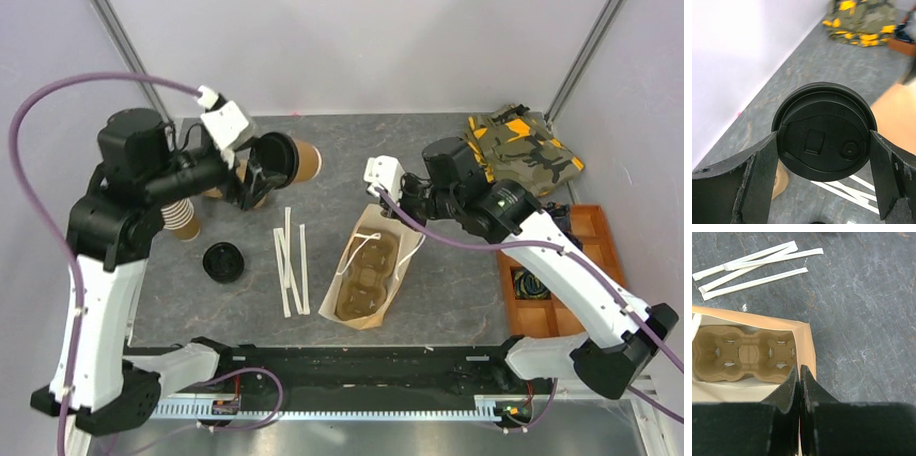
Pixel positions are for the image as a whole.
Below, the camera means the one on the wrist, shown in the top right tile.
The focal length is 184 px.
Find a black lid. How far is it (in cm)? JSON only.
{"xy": [823, 130], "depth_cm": 13.8}
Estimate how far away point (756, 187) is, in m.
0.10
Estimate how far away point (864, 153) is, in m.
0.14
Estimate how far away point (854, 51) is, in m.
0.74
